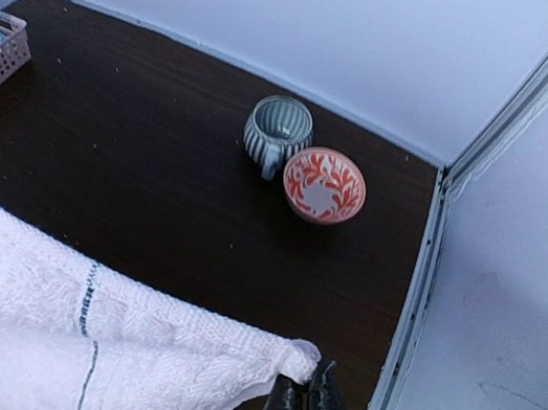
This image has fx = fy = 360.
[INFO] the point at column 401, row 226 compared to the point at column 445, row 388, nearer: the point at column 445, row 388
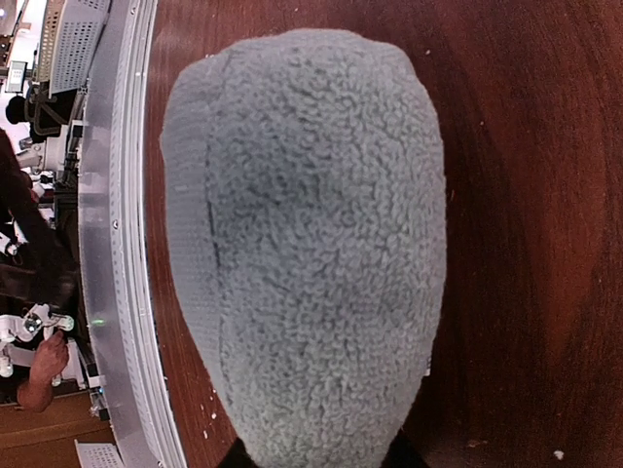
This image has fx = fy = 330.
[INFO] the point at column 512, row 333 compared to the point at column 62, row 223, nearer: the point at column 512, row 333
